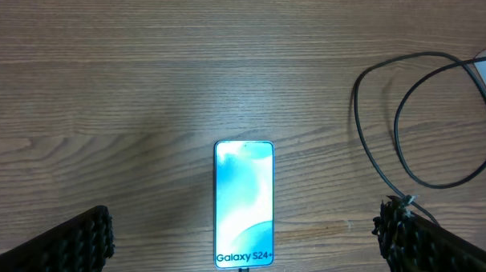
Tell me whether the jaws would still fall short of the phone located at (244, 157) once pushed 20 in along their axis. Write 1 for yes and 0 for no.
0
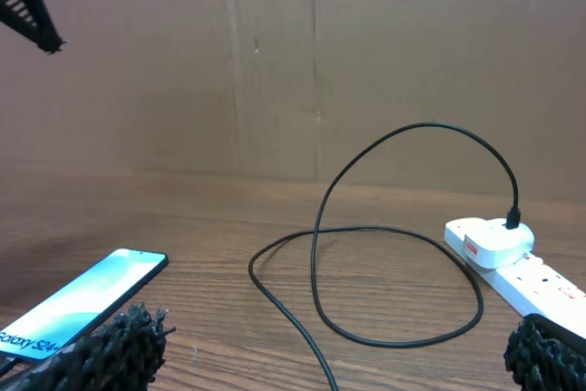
Tell me whether the jaws would still fall short of the phone once pushed 10 in along their axis. Write 1 for yes and 0 for no.
0
